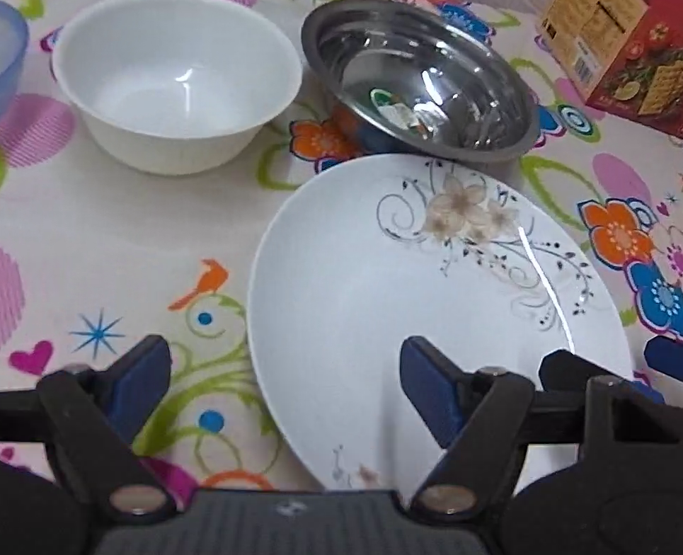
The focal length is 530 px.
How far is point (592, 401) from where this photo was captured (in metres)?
0.090

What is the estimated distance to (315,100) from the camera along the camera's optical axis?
0.299m

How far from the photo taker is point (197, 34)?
249 mm

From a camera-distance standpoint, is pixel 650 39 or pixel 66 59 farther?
pixel 650 39

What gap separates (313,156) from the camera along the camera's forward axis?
27.2 centimetres

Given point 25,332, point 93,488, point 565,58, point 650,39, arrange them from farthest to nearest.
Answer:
point 565,58, point 650,39, point 25,332, point 93,488

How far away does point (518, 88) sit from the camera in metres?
0.298

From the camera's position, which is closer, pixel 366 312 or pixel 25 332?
pixel 25 332

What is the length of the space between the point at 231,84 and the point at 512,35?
1.043 feet

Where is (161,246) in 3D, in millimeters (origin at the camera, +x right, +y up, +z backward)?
(-76, 12, -215)

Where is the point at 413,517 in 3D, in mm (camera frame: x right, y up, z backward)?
(10, -32, -64)

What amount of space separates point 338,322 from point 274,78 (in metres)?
0.118

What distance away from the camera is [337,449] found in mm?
192

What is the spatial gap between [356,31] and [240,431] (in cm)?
23.8

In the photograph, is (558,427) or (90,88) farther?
(90,88)

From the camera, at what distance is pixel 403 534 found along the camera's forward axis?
5.8 centimetres

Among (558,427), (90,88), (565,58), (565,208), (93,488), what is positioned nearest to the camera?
(93,488)

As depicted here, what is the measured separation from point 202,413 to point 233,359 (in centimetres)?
2.5

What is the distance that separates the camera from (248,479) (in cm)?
17.7

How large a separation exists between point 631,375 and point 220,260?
19.5 centimetres

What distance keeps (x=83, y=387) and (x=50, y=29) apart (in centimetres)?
27.1

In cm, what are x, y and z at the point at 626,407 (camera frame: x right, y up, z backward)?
(5.5, -2.6, -8.9)

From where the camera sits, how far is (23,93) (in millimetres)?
231
